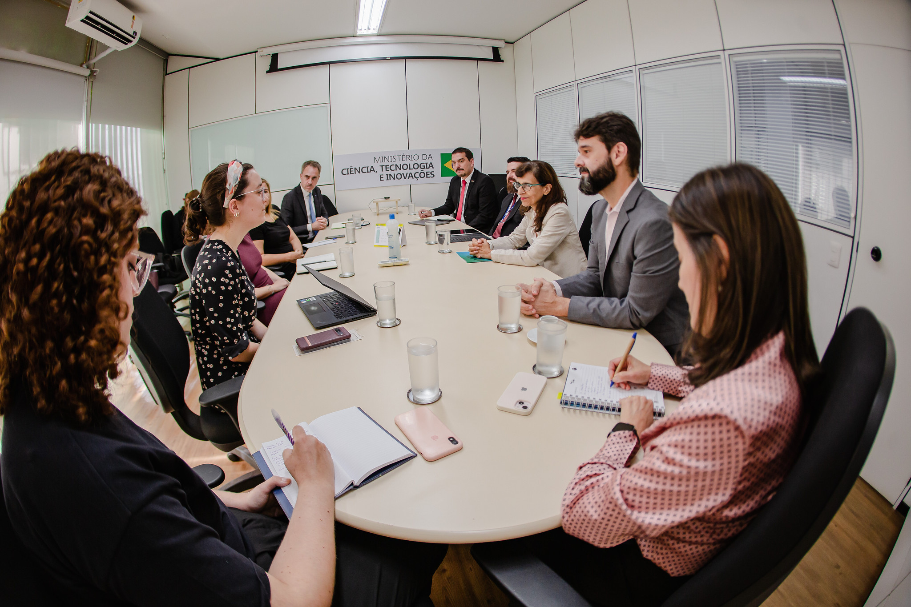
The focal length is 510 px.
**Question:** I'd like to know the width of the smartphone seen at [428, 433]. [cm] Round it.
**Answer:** 7 centimeters

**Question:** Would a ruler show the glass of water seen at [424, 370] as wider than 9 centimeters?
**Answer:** no

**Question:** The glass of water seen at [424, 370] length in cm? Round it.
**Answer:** 14 centimeters

